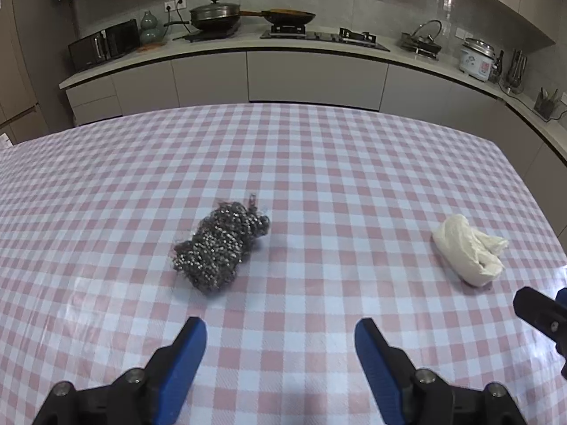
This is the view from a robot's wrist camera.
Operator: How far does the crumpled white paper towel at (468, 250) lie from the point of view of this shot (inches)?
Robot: Roughly 7.3in
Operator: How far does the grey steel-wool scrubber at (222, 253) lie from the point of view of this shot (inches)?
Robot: Roughly 7.2in
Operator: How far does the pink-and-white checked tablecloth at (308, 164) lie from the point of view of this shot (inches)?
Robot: Roughly 11.6in
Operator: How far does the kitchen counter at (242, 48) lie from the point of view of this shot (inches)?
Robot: Roughly 44.5in
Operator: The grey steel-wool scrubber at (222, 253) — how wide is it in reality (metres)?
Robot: Roughly 0.044m
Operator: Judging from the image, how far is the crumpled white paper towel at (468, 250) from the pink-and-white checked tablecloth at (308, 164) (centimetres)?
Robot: Roughly 19.5cm
